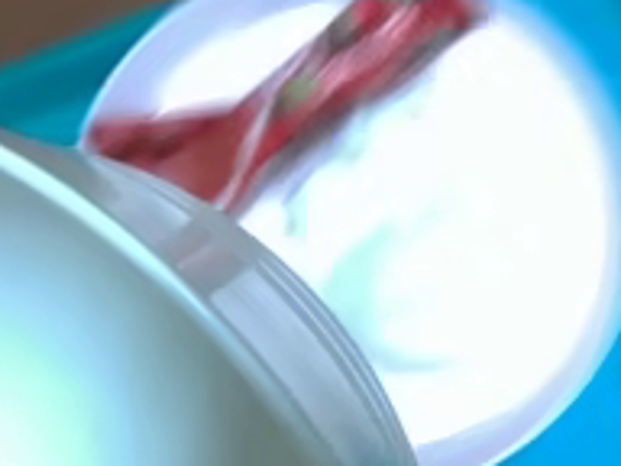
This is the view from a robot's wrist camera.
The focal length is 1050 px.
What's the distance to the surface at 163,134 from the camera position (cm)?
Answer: 35.1 cm.
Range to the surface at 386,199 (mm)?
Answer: 355 mm.
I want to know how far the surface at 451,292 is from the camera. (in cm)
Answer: 35.1 cm.
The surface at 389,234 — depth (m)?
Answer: 0.360 m.
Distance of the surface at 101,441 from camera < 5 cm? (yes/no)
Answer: No.
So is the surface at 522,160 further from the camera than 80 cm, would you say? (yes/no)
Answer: No.
